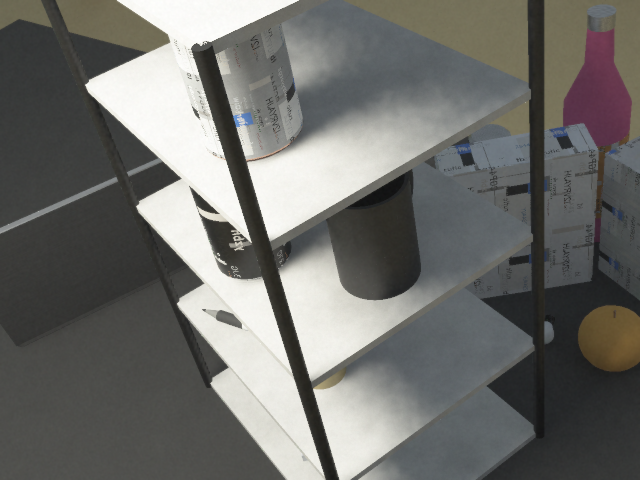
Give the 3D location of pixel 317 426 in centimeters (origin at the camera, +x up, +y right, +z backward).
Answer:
(-14.0, -0.2, -60.8)

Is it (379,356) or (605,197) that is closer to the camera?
(379,356)

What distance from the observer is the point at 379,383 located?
749 mm

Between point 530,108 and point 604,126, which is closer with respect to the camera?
point 530,108

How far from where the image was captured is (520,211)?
0.914 meters

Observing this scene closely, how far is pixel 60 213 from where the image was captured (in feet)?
3.117

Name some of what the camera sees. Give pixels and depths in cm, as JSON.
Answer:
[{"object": "laptop", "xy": [79, 256], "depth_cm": 101.8}]

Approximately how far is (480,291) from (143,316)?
0.445 m

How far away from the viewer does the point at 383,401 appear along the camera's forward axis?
2.404ft

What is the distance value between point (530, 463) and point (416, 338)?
0.182 meters

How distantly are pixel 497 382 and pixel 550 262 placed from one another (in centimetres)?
16.5

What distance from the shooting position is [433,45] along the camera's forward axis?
0.647 m

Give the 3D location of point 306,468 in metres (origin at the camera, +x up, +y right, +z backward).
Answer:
(-0.240, -0.014, -0.855)

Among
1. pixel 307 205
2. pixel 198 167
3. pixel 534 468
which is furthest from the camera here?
pixel 534 468

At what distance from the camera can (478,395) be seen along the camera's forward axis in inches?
34.86

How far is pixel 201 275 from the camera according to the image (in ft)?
2.289

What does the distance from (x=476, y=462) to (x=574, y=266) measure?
0.285 m

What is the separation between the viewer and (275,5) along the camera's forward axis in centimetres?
43.0
